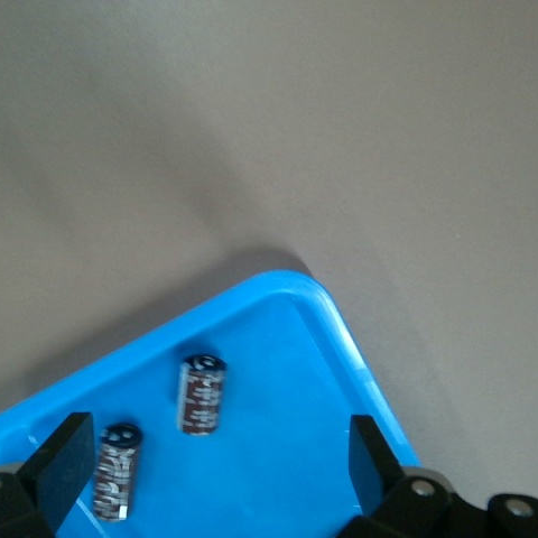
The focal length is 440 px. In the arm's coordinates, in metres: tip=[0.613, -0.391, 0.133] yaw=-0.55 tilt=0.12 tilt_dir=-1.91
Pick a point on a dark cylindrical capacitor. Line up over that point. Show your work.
Dark cylindrical capacitor: pixel (204, 370)
Going straight down, the gripper lands at: (228, 324)
Gap right in the picture: about -0.015 m
Gap up in the picture: about -0.021 m
Picture right, in the arm's axes = (cos(yaw), sin(yaw)) = (cos(-0.55), sin(-0.55)) = (0.853, -0.523)
Picture up, in the arm's axes = (-sin(yaw), cos(yaw)) = (0.523, 0.853)
Move = gap right * picture right + gap up * picture up = -0.015 * (0.853, -0.523) + (-0.021) * (0.523, 0.853) = (-0.024, -0.010) m
New position = tip + move = (0.613, -0.391) + (-0.024, -0.010) = (0.589, -0.401) m
Length of the move = sqrt((-0.024)^2 + (-0.010)^2) = 0.026 m
Lined up already (within 0.02 m)? 0.026 >= 0.02, so no
